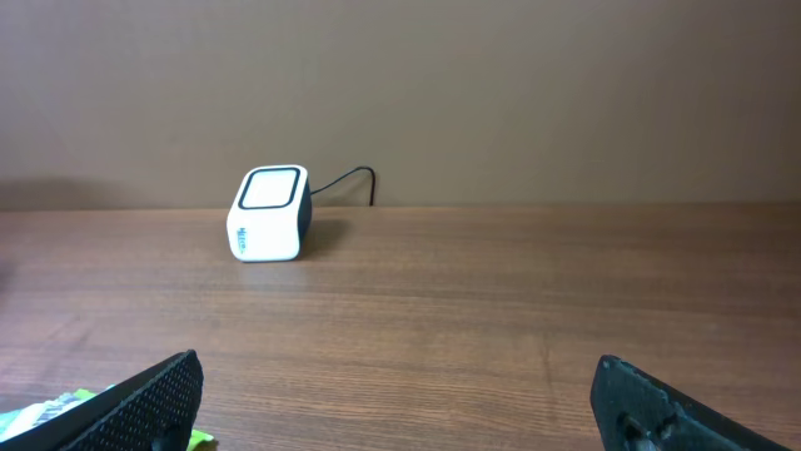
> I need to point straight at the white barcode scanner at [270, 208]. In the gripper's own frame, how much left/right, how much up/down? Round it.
left 16 centimeters, down 12 centimeters
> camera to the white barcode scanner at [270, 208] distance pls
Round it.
about 50 centimeters
